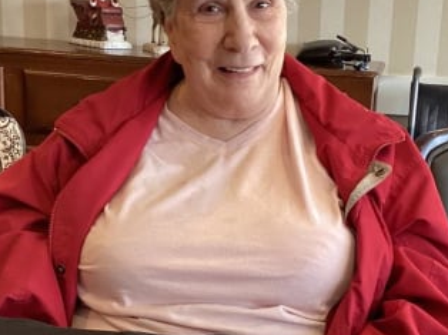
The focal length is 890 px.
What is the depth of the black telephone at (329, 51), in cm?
314.5
